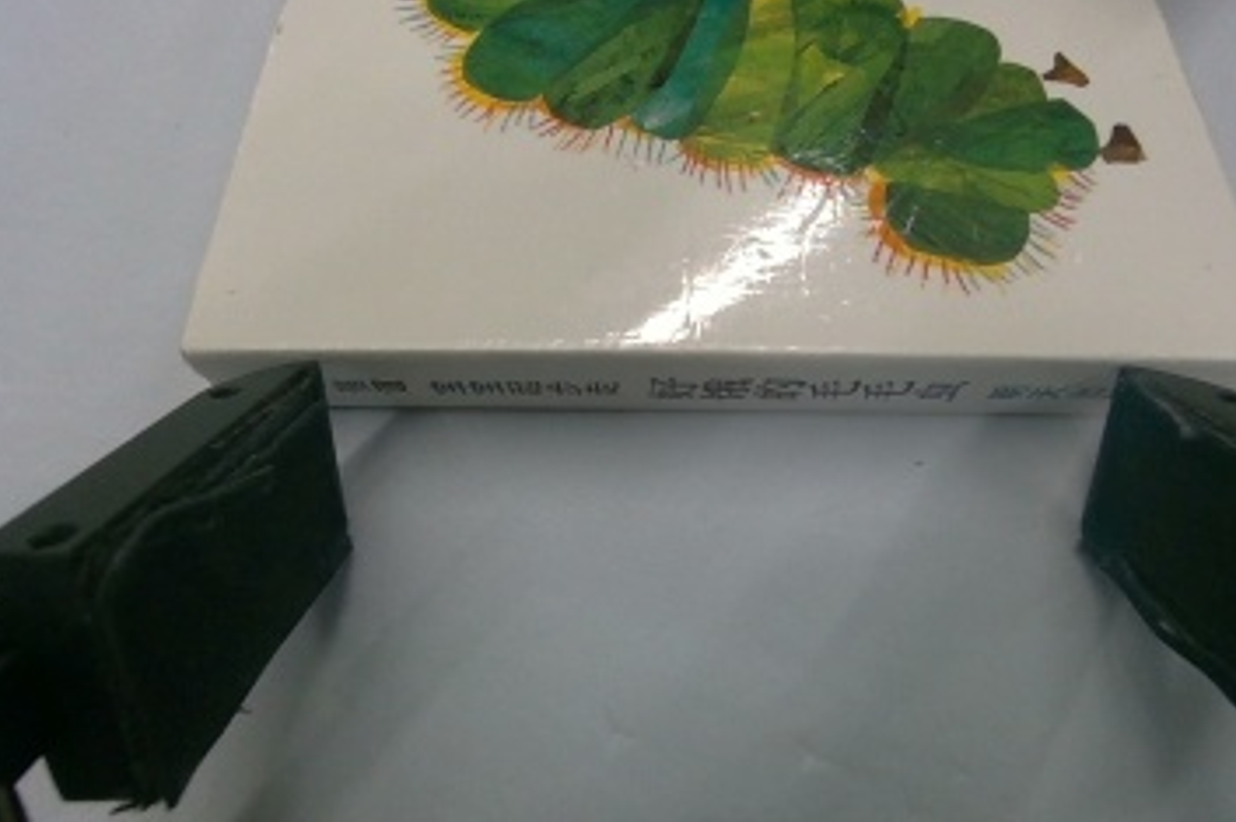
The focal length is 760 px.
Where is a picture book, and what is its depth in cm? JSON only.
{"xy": [747, 246], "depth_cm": 9.3}
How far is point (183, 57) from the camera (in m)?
0.125
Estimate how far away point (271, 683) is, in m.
0.088
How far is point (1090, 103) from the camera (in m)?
0.102
